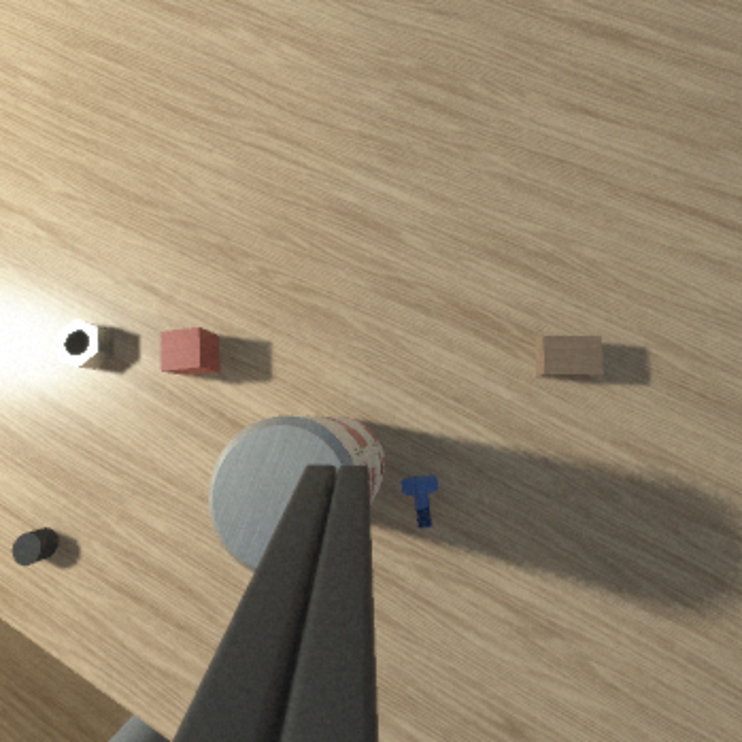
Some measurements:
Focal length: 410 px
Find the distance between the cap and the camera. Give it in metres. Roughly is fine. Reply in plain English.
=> The z-distance from the camera to the cap is 0.29 m.
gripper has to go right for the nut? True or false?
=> False.
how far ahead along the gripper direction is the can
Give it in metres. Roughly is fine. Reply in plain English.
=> Ignoring sideways offset, the can is ahead of the fingertips along the gripper's pointing direction by 0.07 m.
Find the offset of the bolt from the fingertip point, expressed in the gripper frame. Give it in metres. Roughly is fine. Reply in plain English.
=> The displacement from the fingertips to the bolt in the end-effector frame is 0.03 m to the right, 0.12 m down and 0.14 m forward.
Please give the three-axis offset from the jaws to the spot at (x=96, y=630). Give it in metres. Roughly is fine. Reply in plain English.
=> Using the gripper's own axes, the move from the fingertips to the spot at (x=96, y=630) is 0.19 m to the left, 0.22 m down and 0.13 m forward.
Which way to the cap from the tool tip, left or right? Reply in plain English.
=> To grasp the cap, the jaws have to slide left.
